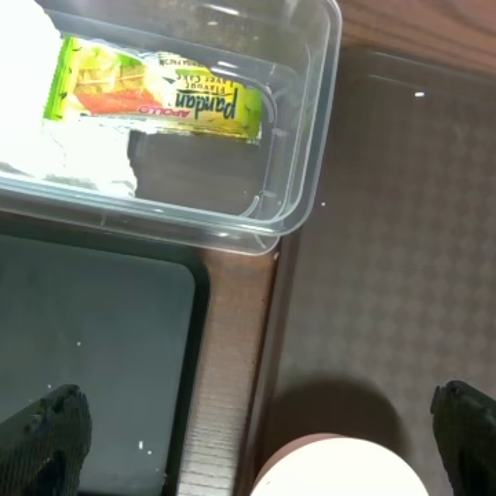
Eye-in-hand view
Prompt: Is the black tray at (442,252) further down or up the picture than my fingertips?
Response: up

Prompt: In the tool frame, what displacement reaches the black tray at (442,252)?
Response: 13.8 cm to the right; 7.7 cm down; 22.8 cm forward

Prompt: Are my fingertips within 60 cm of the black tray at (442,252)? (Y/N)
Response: Y

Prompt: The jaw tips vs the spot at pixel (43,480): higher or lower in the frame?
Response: higher

